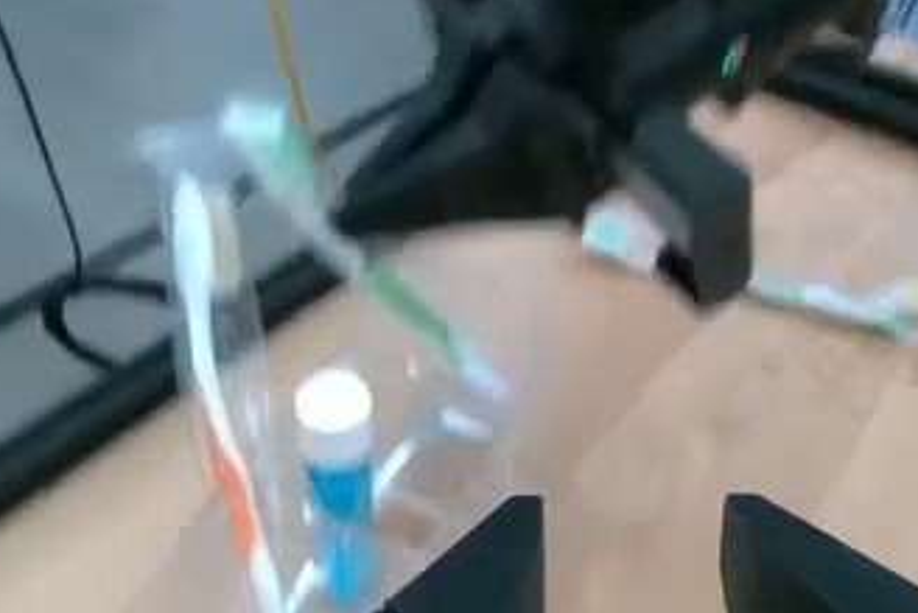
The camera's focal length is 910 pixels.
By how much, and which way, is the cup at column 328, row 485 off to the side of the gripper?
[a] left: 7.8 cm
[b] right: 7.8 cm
a

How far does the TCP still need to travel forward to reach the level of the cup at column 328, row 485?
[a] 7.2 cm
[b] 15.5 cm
b

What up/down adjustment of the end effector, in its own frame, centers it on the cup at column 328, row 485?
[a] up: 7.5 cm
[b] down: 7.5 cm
b

